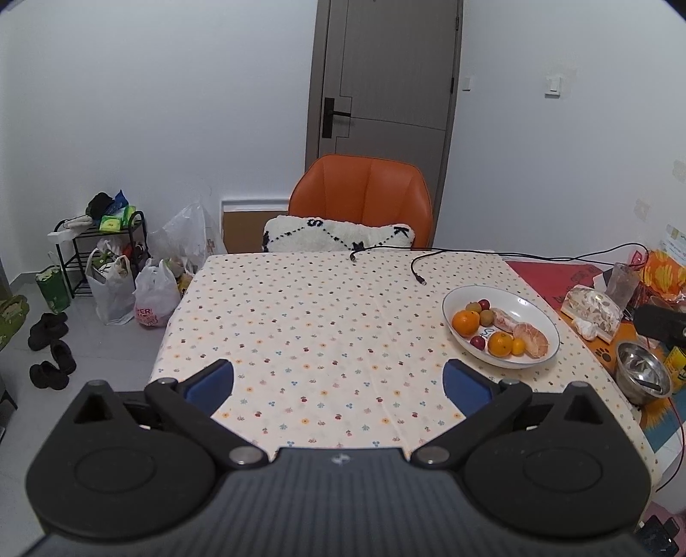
When you look at this photo, can you tell me which of the two, pixel (611, 303) or pixel (579, 427), is positioned farther away from the camera that took it? Answer in a sentence.
Between pixel (611, 303) and pixel (579, 427), the greater distance from the camera belongs to pixel (611, 303).
Distance of pixel (426, 168) relative to pixel (514, 103)? Answer in a sentence.
The distance from pixel (514, 103) to pixel (426, 168) is 29.4 in.
Work out how far pixel (426, 168) is from the camera's viewpoint. Answer in a sentence.
The distance between the lens and pixel (426, 168) is 71.6 in.
What's nearer the camera in this picture, pixel (514, 103) or pixel (197, 214)? Answer in a sentence.
Between pixel (514, 103) and pixel (197, 214), the one closer to the camera is pixel (514, 103).
More than 32 in between the camera and pixel (515, 342)? Answer yes or no.
no
Is the separation between pixel (265, 374) and the camera under 7 in? Answer yes or no.
no
From pixel (197, 214), how far is pixel (515, 342)? Answer in a sentence.
Measured in 3D, the distance from pixel (197, 214) to pixel (515, 342) is 61.7 in.
Roughly how far is pixel (611, 303) from pixel (265, 374) in the actual scene? Answer in a sentence.
As the crow flies, pixel (611, 303) to pixel (265, 374) is 24.9 in.
